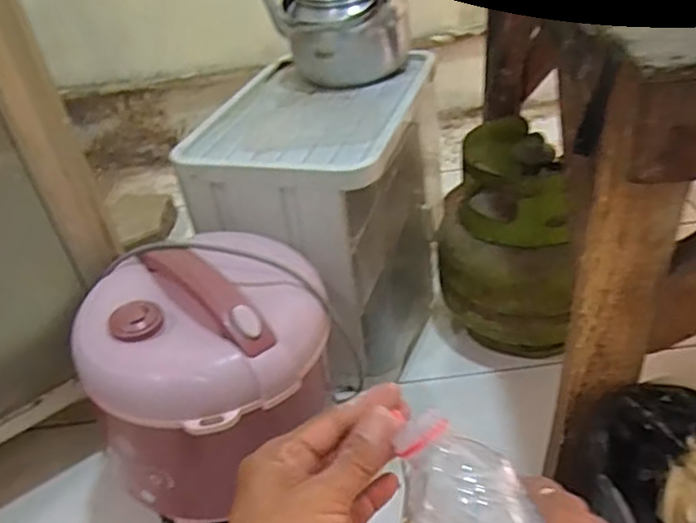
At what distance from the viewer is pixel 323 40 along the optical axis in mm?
885

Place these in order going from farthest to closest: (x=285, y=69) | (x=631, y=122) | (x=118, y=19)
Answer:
(x=118, y=19)
(x=285, y=69)
(x=631, y=122)

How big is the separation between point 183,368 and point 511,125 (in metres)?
0.550

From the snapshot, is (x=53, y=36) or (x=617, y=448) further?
(x=53, y=36)

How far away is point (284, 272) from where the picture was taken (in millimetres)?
670

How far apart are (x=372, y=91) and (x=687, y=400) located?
575 mm

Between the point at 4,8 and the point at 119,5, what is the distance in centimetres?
94.2

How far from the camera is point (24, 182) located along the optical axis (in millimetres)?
669

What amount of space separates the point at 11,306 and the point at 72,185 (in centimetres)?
16.4

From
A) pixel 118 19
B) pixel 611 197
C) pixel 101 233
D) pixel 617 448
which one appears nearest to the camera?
pixel 611 197

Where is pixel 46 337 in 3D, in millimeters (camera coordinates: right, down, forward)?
(-360, 90, 754)

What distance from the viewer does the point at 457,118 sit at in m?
1.636

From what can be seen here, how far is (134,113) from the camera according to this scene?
1584mm

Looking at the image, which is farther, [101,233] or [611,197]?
[101,233]

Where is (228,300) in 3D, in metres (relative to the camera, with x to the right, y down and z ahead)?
(-0.119, 0.039, 0.629)

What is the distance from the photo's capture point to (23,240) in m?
0.691

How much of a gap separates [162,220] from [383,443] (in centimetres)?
103.4

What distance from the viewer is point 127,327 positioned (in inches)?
23.82

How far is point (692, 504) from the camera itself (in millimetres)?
511

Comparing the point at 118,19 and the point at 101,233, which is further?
the point at 118,19

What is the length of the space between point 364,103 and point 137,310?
1.391 ft

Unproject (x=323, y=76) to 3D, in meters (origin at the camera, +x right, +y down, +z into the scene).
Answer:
(-0.035, -0.267, 0.913)

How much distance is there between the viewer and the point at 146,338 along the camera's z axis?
60.8cm
